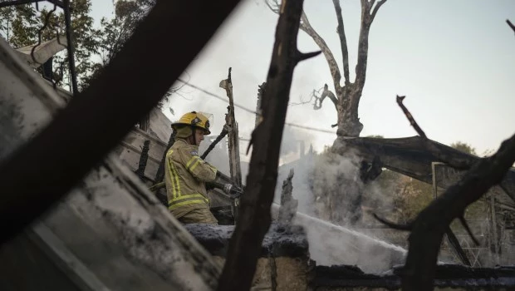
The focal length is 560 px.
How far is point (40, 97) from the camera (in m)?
2.636
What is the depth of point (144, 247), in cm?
259.2
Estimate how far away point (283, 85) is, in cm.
231.1
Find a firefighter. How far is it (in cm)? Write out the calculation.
Pixel: (189, 172)
Edge pixels: (188, 112), (191, 223)
Span in pixels = sqrt((191 - 188)**2 + (223 - 112)**2) = 111 px
Real span ~ 97.3 cm
Depth = focal length * real span / span in pixels = 560 * 97.3 / 111 = 490.9 cm
